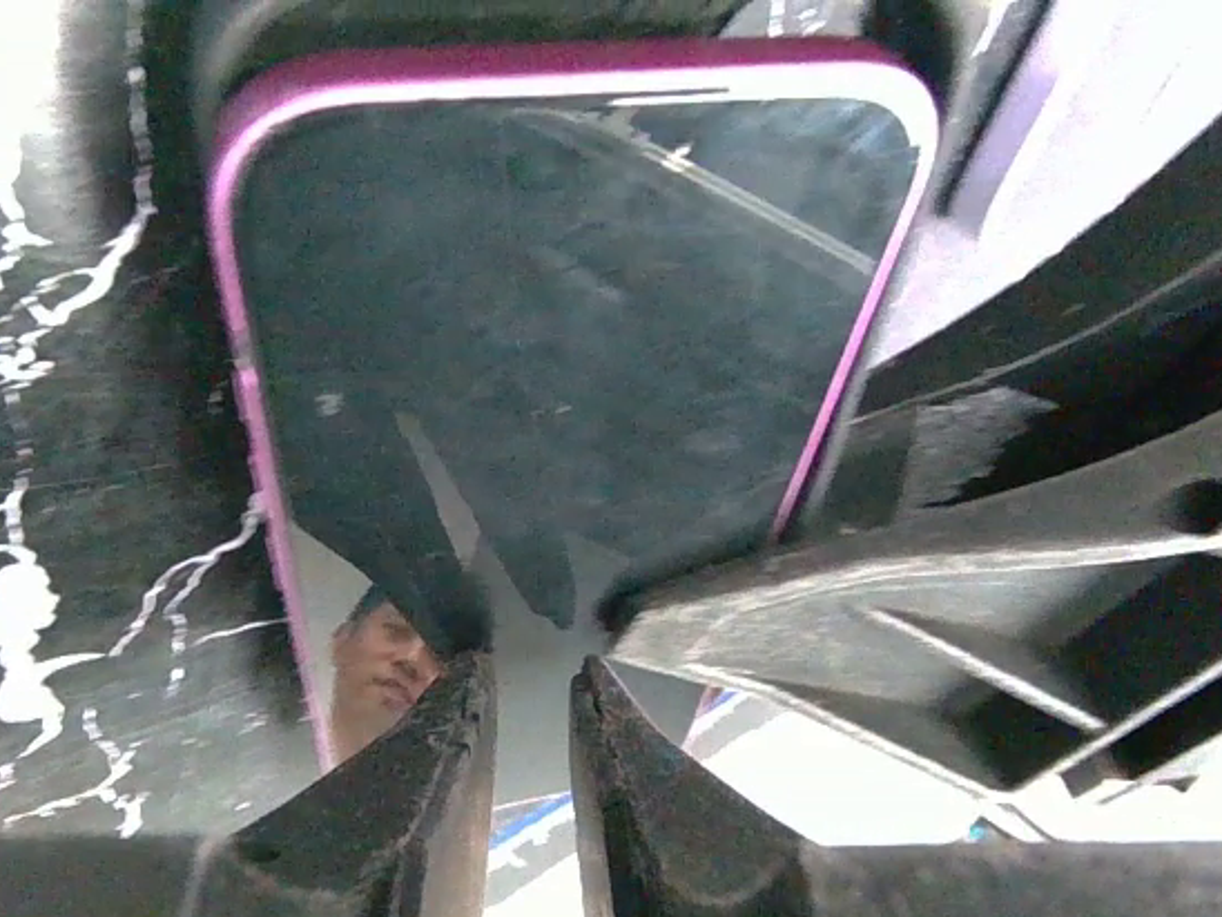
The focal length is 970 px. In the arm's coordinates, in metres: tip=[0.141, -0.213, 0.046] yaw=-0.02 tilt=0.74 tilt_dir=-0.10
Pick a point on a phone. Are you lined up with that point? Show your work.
Phone: pixel (574, 335)
Going straight down, the gripper lands at: (525, 658)
Gap right in the picture: about 0.009 m
Gap up in the picture: about 0.058 m
Picture right, in the arm's axes = (cos(yaw), sin(yaw)) = (cos(-0.02), sin(-0.02)) = (1.000, -0.020)
Picture up, in the arm's axes = (-sin(yaw), cos(yaw)) = (0.020, 1.000)
Move = gap right * picture right + gap up * picture up = 0.009 * (1.000, -0.020) + 0.058 * (0.020, 1.000) = (0.010, 0.058) m
New position = tip + move = (0.141, -0.213) + (0.010, 0.058) = (0.151, -0.155) m
Distance to move = sqrt(0.010^2 + 0.058^2) = 0.059 m
Lined up (within 0.02 m)? 0.059 >= 0.02, so no
